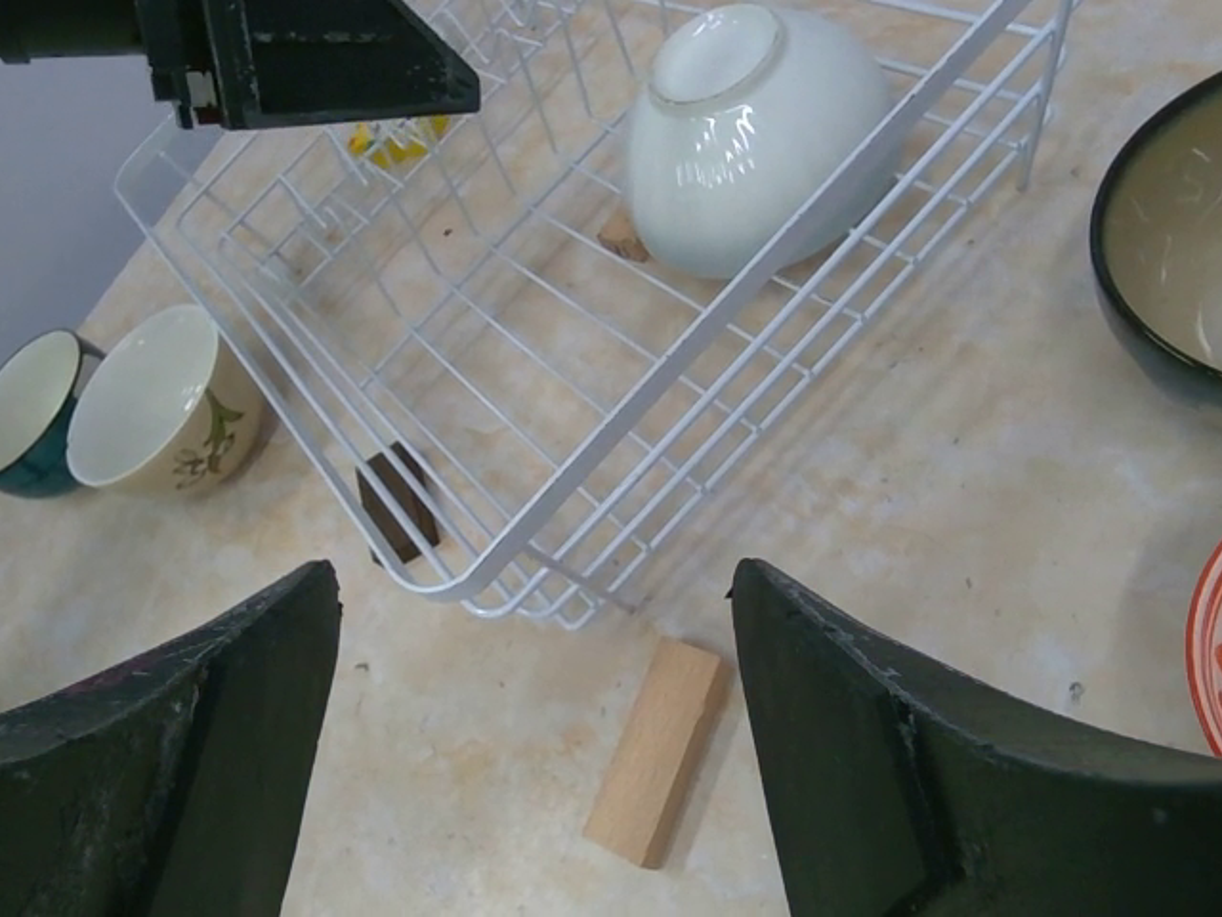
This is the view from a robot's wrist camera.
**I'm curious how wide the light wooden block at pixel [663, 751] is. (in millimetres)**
roughly 28 millimetres

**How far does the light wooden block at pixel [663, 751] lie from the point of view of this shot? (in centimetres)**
That's 28.4 centimetres.

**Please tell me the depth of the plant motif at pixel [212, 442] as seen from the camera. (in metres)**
I'd say 0.445 metres.

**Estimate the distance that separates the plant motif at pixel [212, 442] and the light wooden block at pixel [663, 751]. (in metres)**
About 0.296 metres, straight-line.

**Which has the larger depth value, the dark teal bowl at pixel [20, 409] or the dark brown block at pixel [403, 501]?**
Farther: the dark teal bowl

